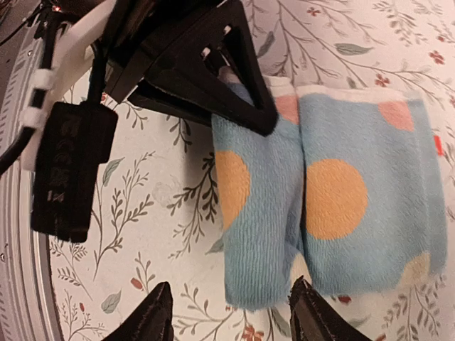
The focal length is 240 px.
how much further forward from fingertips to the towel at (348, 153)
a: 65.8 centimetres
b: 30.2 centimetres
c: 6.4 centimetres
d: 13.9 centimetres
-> c
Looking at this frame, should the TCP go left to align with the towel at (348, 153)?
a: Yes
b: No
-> b
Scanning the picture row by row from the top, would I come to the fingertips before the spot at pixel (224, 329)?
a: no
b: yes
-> b
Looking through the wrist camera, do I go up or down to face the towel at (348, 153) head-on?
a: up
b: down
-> a
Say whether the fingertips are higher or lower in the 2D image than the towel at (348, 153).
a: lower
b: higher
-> a
